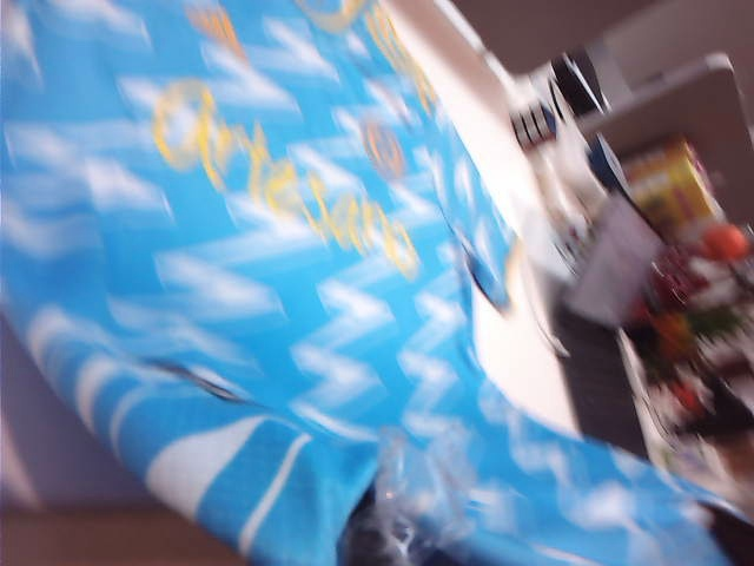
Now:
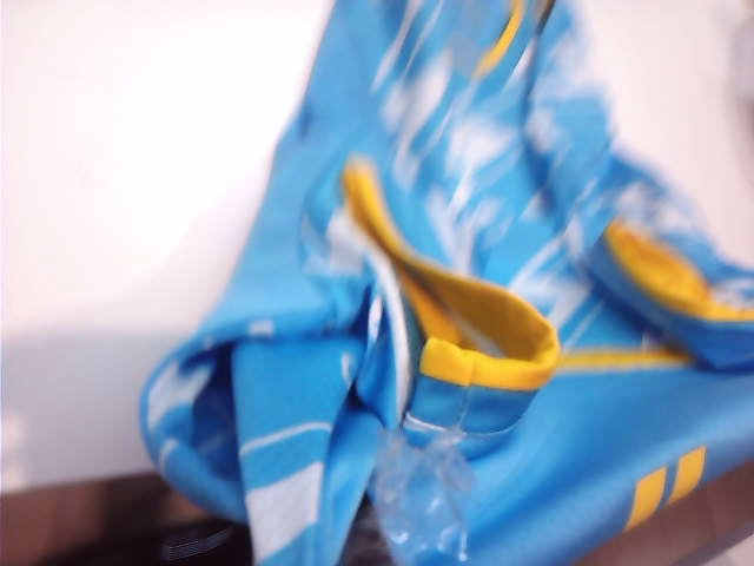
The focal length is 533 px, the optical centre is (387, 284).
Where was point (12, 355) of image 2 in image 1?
out of view
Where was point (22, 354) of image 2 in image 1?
out of view
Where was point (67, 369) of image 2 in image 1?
out of view
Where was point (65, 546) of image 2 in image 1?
out of view
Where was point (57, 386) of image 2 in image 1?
out of view
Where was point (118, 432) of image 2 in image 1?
out of view
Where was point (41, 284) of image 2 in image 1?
out of view
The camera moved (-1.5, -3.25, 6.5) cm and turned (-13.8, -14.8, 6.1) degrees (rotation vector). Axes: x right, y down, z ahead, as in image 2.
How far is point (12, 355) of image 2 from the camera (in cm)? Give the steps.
Same point in image 1: out of view, so can't triangulate
Depth by eye ≈ 18.1 cm
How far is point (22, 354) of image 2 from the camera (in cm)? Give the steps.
Same point in image 1: out of view, so can't triangulate
Depth by eye ≈ 18.3 cm
